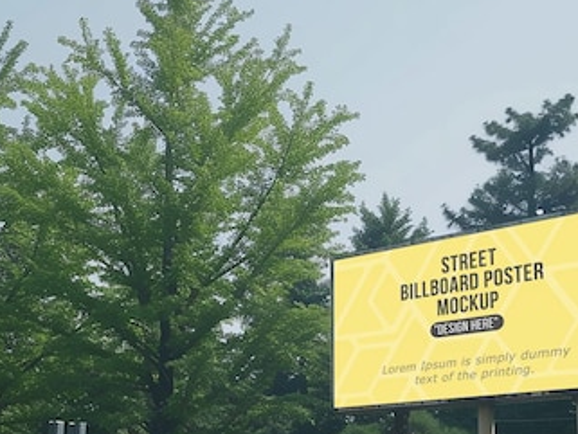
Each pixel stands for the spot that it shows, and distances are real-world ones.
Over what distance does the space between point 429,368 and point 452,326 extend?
3.64 ft

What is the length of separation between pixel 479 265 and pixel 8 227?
13.2 metres

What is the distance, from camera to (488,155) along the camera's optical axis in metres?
65.8

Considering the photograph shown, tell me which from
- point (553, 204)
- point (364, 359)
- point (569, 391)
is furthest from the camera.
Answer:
point (553, 204)

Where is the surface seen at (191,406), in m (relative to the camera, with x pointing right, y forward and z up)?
(-2.35, 28.52, -4.56)

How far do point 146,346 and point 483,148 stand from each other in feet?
128

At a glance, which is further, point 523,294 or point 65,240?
point 65,240

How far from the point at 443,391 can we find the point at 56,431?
34.3 ft

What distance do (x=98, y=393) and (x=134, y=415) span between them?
45.2 inches

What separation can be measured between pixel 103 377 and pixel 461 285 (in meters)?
9.25

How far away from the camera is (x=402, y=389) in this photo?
90.2 feet

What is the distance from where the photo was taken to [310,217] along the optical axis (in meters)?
29.6

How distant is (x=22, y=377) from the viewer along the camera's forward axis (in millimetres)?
31751

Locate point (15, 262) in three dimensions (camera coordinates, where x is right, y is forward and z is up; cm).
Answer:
(-836, 3626, -138)

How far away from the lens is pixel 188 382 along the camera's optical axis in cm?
2827

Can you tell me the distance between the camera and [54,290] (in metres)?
29.2

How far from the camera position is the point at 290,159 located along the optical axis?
98.7 feet

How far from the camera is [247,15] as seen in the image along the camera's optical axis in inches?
1254

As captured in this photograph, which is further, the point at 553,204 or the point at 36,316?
the point at 553,204

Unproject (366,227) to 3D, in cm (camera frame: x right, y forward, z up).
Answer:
(362, 5554, -51)

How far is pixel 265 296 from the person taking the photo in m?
30.6

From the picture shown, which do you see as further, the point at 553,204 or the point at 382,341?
the point at 553,204

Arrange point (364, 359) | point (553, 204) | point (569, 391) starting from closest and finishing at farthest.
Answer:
point (569, 391) < point (364, 359) < point (553, 204)
